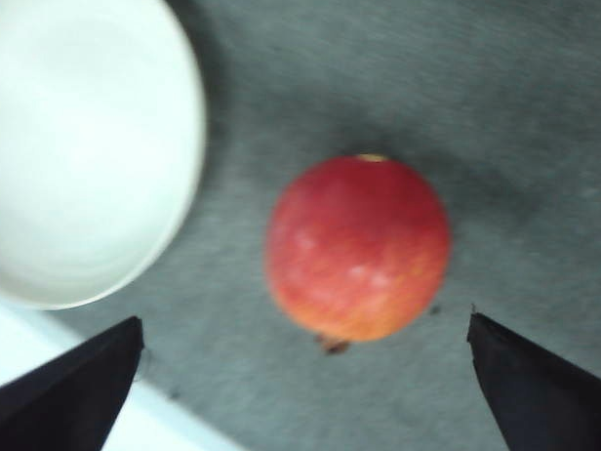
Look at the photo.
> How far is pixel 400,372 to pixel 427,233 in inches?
3.9 inches.
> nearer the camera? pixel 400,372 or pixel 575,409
Pixel 575,409.
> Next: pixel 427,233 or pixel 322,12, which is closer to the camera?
Pixel 427,233.
